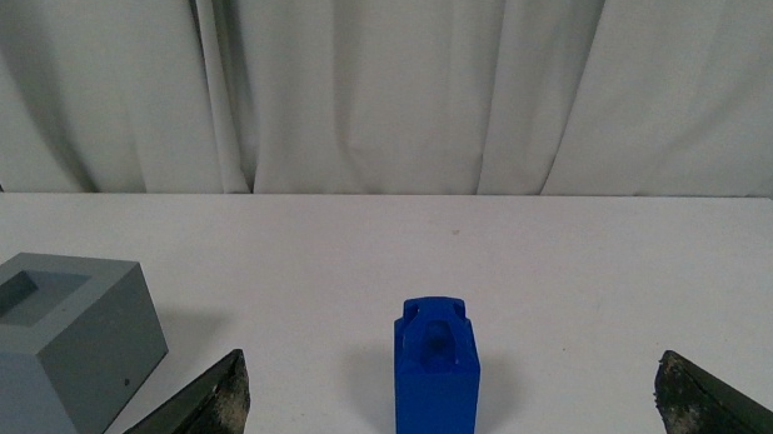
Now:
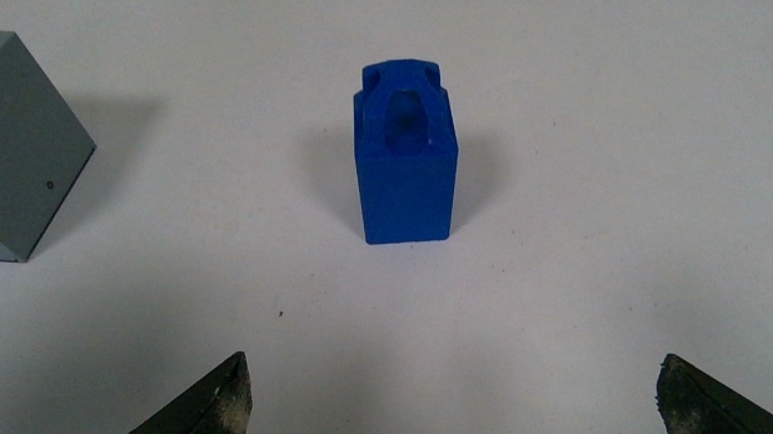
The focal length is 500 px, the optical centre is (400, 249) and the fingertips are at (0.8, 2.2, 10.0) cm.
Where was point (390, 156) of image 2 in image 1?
[424, 373]
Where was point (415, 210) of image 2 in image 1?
[443, 423]
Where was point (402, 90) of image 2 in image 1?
[435, 320]
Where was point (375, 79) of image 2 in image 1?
[414, 310]
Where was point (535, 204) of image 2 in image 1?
[551, 422]
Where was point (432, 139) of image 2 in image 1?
[458, 360]
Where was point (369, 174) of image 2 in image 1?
[405, 388]
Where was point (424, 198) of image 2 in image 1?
[451, 407]
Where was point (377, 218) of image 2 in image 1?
[408, 428]
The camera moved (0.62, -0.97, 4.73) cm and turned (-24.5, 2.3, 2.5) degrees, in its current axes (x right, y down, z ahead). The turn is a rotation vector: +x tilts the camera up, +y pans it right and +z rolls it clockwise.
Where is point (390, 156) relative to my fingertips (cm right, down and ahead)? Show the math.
Same point in image 1: (424, 373)
Lens distortion: small
With the camera's turn undone = (424, 373) rotated by (24.5, -2.3, -2.5) degrees = (404, 155)
Disparity in x = 404 - 390 = 14 px
Pixels from centre = 404 - 400 = 4 px
Depth = (focal length · move right - pixels from centre · move ahead) / disparity = (500 · 0.62 - 4 · 4.73) / 14 = (310 - 18.92) / 14 = 291.08 / 14 = 20.8 cm
Right of the camera = (x - centre x) · depth / focal length = (390 - 400) · 20.8 / 500 = -0.4 cm
Down from the camera = (y - centre y) · depth / focal length = (156 - 249) · 20.8 / 500 = -3.9 cm
From the fingertips = (right, down, depth) - fingertips = (-0.4, -3.9, 20.8) - (0.8, 2.2, 10.0) = (-1.2, -6.1, 10.8) cm
Between the fingers? no
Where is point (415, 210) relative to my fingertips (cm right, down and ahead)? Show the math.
Same point in image 1: (443, 423)
Lens distortion: small, but the parallax is too slight for a reliable depth
Depth ≈ 24.9 cm
Right of the camera = (x - centre x) · depth / focal length = (415 - 400) · 24.9 / 500 = 0.7 cm
Down from the camera = (y - centre y) · depth / focal length = (210 - 249) · 24.9 / 500 = -1.9 cm
From the fingertips = (right, down, depth) - fingertips = (0.7, -1.9, 24.9) - (0.8, 2.2, 10.0) = (-0.1, -4.1, 14.9) cm
Between the fingers? no
